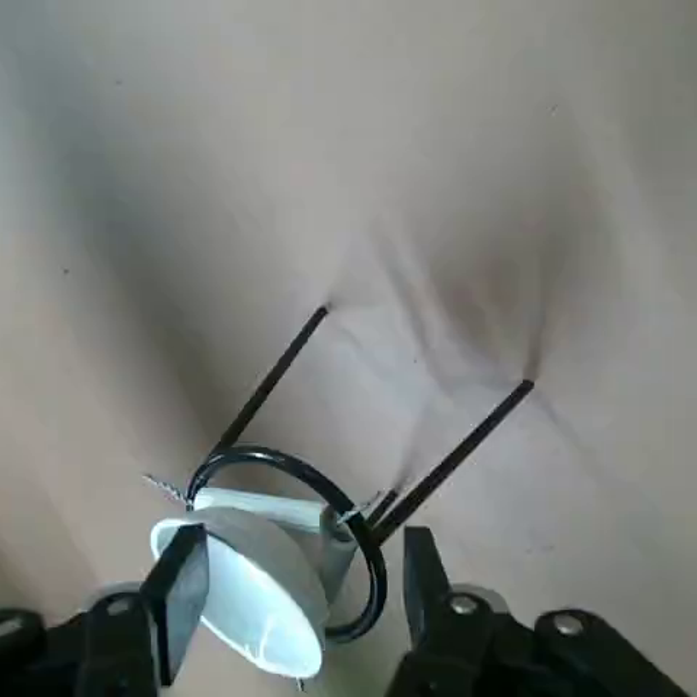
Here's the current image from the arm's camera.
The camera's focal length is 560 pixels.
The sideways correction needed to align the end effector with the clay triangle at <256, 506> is 2cm to the left.
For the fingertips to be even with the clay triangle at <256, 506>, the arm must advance 3cm.
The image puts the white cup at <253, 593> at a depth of 16cm.
